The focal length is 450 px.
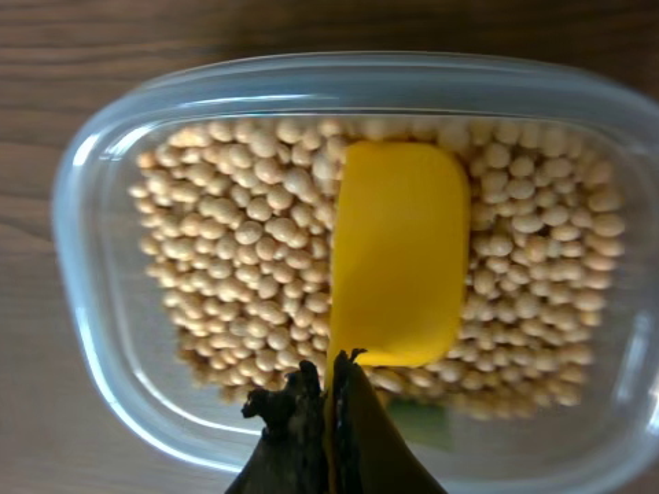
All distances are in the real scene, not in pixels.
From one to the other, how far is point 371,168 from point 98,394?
210 mm

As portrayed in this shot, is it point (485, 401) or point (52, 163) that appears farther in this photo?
point (52, 163)

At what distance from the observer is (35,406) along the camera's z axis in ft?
0.81

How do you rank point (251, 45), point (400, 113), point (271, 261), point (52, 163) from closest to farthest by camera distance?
point (400, 113) → point (271, 261) → point (251, 45) → point (52, 163)

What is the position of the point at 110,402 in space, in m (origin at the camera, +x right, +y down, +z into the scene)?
(-0.068, 0.048, 0.134)

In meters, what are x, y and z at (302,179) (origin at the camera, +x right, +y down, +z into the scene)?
(-0.007, -0.019, 0.121)

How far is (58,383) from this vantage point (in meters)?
0.24

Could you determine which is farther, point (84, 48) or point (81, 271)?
point (84, 48)

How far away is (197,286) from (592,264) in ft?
0.37

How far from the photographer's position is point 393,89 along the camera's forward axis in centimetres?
10.2

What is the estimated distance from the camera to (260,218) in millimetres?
127

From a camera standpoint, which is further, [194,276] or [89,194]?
[194,276]

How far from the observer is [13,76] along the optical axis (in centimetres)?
17.8

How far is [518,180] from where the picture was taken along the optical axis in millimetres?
114

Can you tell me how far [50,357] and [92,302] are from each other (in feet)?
0.46

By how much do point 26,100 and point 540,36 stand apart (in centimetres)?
19.9

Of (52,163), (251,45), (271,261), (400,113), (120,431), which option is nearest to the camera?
(400,113)

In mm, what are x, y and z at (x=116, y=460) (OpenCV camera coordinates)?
(-124, 124, 254)

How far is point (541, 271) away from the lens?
12.0 centimetres

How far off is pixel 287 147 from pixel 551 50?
3.80 inches

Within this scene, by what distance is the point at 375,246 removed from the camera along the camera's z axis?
0.366 feet

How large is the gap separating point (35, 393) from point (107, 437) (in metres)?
0.05

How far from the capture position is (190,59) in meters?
0.17
